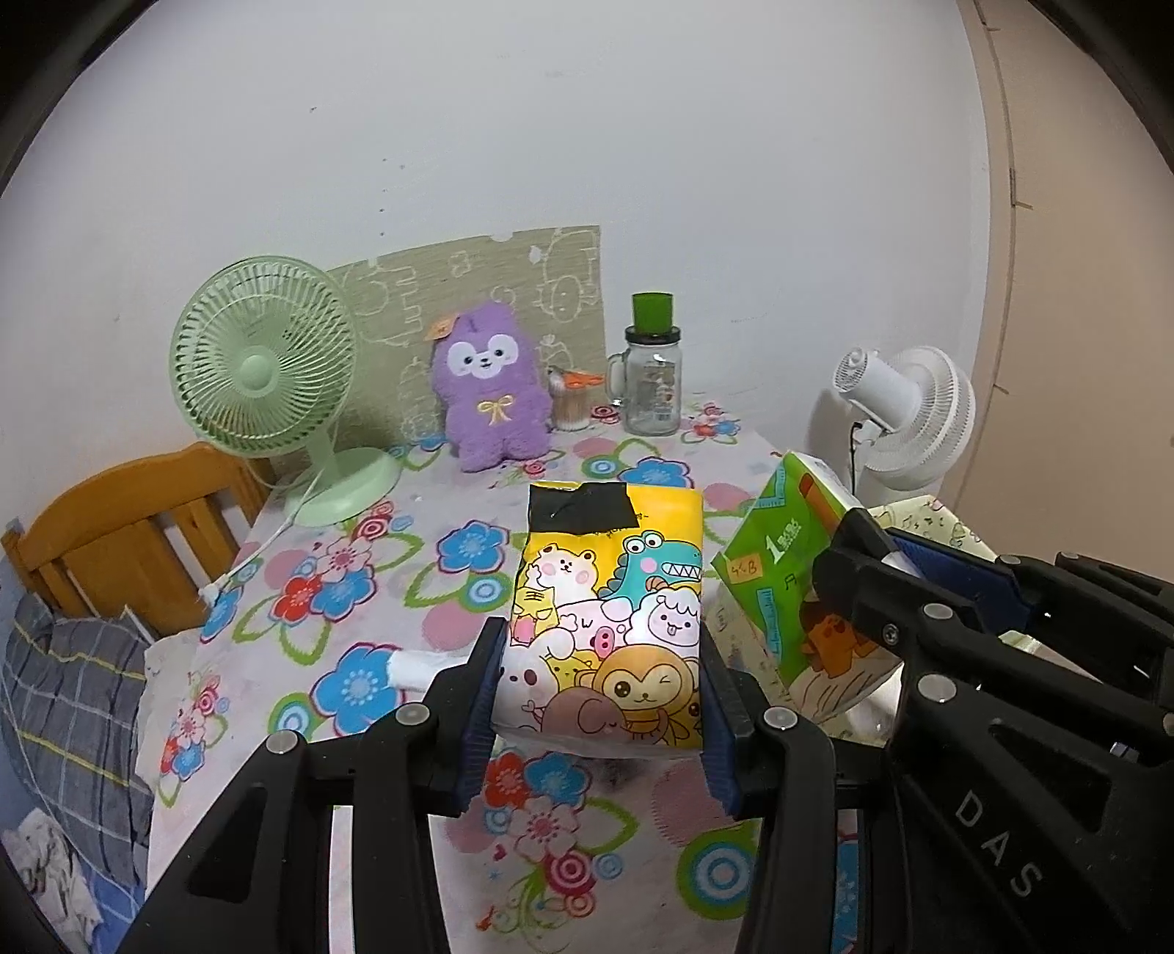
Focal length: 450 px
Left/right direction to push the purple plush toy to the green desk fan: left.
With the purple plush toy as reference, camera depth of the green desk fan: closer.
